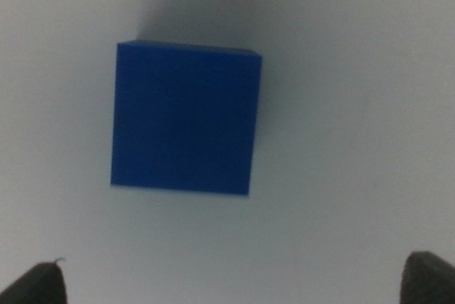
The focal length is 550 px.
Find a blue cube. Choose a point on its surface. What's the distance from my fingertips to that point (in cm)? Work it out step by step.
Where the fingertips would meet: pixel (236, 294), depth ≈ 11.9 cm
Blue cube: pixel (187, 85), depth ≈ 18.4 cm
Ahead = object depth − fingertip depth = 18.4 − 11.9 = 6.5 cm
Right of the fingertips ≈ -1.4 cm
Down from the fingertips ≈ -5.4 cm
Distance = √(ahead² + right² + down²) = √(6.5² + (-1.4)² + (-5.4)²) = 8.6 cm
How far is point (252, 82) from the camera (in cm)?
18.4
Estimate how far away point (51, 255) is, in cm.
25.6
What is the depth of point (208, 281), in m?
0.260
